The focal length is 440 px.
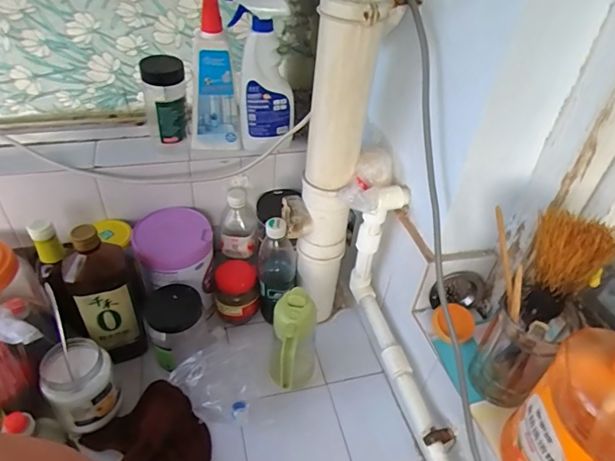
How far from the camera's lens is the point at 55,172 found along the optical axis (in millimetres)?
677

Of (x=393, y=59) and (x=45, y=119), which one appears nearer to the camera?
(x=393, y=59)

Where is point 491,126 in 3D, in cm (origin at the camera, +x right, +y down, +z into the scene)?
(20.0, -11.4, 49.1)

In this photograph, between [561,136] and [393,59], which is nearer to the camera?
[561,136]

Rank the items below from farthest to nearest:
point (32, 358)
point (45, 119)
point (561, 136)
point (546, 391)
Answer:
point (45, 119) → point (32, 358) → point (561, 136) → point (546, 391)

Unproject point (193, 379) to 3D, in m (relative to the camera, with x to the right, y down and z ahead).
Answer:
(-0.170, 0.224, 0.658)

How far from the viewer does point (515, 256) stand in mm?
572

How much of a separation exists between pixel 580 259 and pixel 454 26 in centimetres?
27.9

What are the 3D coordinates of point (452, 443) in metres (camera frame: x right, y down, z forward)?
(0.189, 0.279, 0.582)

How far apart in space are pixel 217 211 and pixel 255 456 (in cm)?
41.7

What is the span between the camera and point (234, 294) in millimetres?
759

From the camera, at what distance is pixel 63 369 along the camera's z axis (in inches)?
25.11

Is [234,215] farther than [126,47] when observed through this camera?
Yes

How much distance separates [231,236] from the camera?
78.5 centimetres

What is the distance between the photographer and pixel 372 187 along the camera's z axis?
622 mm

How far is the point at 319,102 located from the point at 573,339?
0.392 meters

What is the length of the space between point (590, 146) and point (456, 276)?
218 millimetres

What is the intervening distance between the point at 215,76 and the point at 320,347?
0.486m

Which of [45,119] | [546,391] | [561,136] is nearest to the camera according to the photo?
[546,391]

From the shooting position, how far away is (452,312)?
60.1 cm

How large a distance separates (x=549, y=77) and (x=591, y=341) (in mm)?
260

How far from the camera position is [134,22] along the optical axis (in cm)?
63.5

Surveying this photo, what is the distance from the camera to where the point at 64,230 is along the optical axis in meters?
0.752
